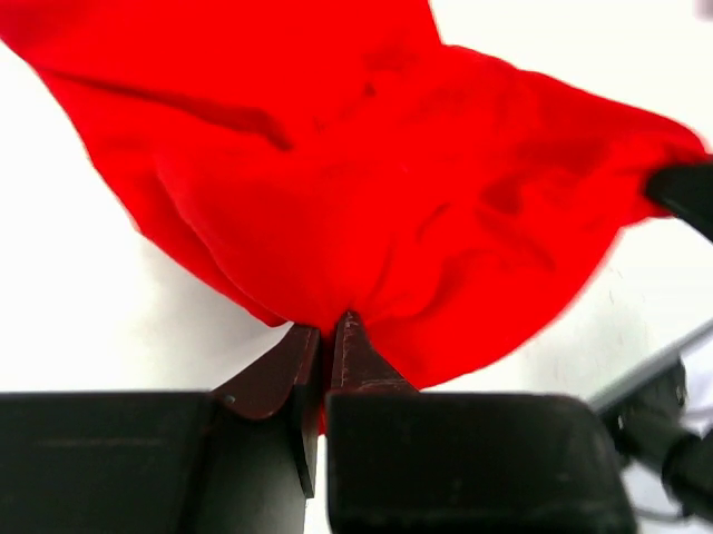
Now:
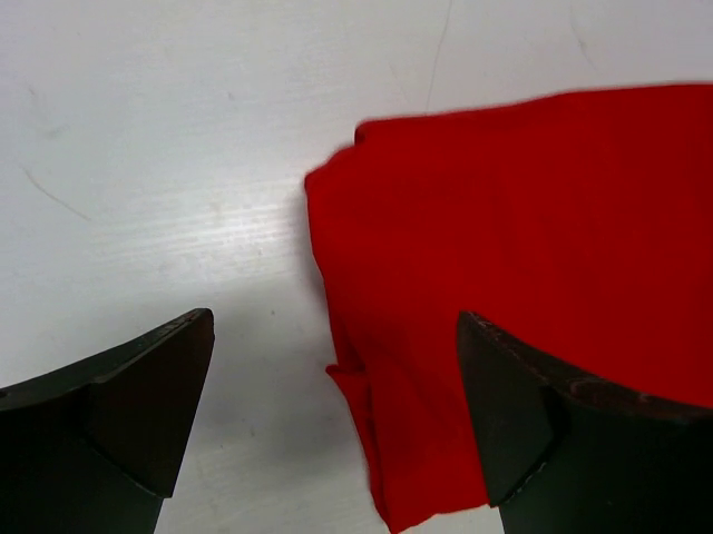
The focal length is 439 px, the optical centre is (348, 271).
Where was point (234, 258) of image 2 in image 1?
out of view
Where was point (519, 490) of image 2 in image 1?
on the gripper
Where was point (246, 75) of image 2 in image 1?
out of view
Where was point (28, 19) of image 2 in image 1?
out of view
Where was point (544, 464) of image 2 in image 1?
on the gripper
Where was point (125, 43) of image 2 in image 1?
out of view
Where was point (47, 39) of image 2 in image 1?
out of view
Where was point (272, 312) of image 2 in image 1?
out of view
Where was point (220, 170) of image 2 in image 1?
out of view
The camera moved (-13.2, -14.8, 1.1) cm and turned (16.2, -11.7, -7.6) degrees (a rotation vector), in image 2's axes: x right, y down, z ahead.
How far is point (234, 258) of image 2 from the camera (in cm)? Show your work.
Same point in image 1: out of view, so can't triangulate
Depth ≈ 23.9 cm
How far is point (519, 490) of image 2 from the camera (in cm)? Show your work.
Same point in image 1: it moves with the camera, so can't triangulate
Depth ≈ 9.4 cm
